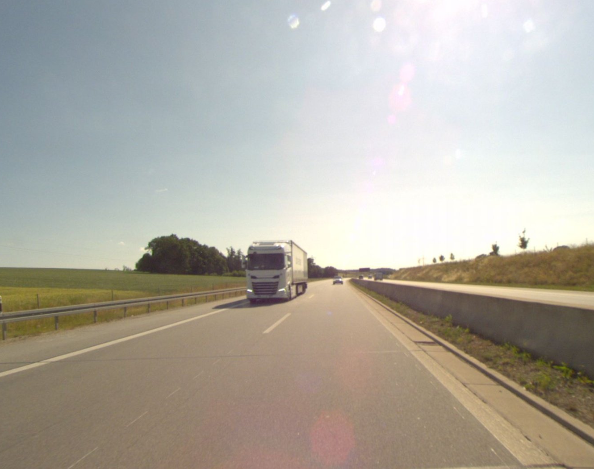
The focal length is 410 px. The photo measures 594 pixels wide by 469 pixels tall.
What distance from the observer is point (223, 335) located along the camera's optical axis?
11.9 m

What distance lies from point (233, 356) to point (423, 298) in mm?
8593

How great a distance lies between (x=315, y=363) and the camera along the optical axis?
24.7 feet

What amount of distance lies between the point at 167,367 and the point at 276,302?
58.4ft

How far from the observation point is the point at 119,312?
22.0 meters

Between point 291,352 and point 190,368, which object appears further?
point 291,352

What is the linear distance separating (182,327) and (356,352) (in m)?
8.20

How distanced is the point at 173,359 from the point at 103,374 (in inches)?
53.7

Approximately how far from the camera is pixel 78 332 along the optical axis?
14.4 m

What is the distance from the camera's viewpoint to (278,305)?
23.3 meters

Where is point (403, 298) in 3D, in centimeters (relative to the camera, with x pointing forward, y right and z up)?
(1910, 525, -313)

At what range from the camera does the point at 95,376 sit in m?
7.41

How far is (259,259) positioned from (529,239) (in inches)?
1981

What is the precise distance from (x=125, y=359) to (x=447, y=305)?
334 inches

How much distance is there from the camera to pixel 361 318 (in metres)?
14.6

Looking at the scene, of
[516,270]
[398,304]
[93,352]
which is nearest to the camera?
[93,352]

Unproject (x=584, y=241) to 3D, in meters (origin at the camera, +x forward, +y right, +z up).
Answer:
(36.10, 27.50, -0.60)

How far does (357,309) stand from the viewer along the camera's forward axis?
18.2 metres

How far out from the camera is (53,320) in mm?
14779

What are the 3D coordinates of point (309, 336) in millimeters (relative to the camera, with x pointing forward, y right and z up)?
(10997, 399, -2828)

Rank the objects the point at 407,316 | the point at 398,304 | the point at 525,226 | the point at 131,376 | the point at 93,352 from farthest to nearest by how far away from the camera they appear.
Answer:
the point at 525,226
the point at 398,304
the point at 407,316
the point at 93,352
the point at 131,376

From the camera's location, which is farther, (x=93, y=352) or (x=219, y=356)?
(x=93, y=352)
